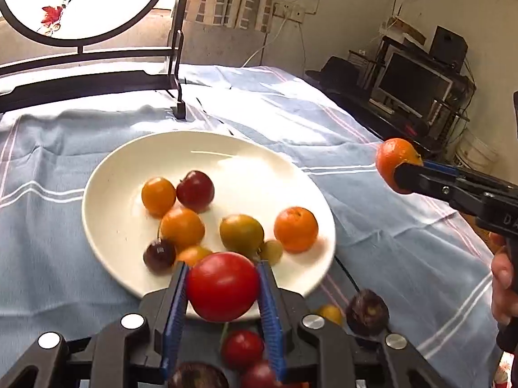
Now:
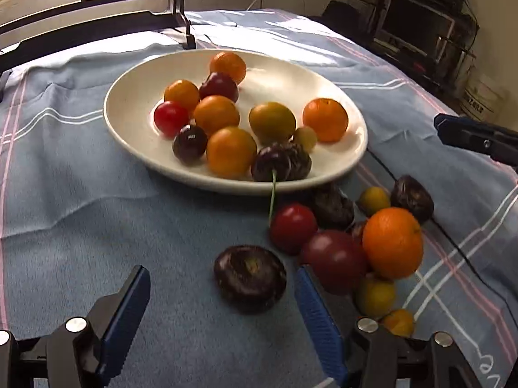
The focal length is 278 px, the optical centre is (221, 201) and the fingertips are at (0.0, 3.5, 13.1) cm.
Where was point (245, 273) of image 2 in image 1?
out of view
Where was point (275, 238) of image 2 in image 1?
[224, 359]
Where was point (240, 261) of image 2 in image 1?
[190, 379]
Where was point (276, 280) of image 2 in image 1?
out of view
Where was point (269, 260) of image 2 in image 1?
[214, 380]
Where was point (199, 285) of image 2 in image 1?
out of view
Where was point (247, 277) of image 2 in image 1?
out of view
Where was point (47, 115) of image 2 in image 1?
[30, 190]
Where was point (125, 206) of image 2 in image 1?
[96, 313]
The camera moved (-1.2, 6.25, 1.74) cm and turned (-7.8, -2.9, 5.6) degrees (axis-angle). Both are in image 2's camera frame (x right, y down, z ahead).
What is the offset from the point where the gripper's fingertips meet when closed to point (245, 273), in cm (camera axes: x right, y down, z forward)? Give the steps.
Same point in image 1: out of view, so can't triangulate
Depth by eye: about 14.6 cm
Right of the camera = (x - centre x) * depth / focal length = (245 - 221) * 14.6 / 278 = 1.3 cm
Down from the camera = (y - centre y) * depth / focal length = (273 - 201) * 14.6 / 278 = 3.8 cm
Offset = (right, down, depth) - fingertips = (1.3, 3.8, 14.6) - (0.0, 3.5, 13.1) = (1.3, 0.3, 1.5) cm
If I closed now, would that point be between the fingertips? maybe
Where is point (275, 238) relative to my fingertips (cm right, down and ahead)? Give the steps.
Same point in image 1: (224, 359)
Lens distortion: too large to triangulate
Depth by eye: about 17.2 cm
Right of the camera = (x - centre x) * depth / focal length = (275 - 221) * 17.2 / 278 = 3.3 cm
Down from the camera = (y - centre y) * depth / focal length = (238 - 201) * 17.2 / 278 = 2.3 cm
Offset = (right, down, depth) - fingertips = (3.3, 2.3, 17.2) - (0.0, 3.5, 13.1) = (3.3, -1.2, 4.1) cm
If I closed now, would that point be between the fingertips? no
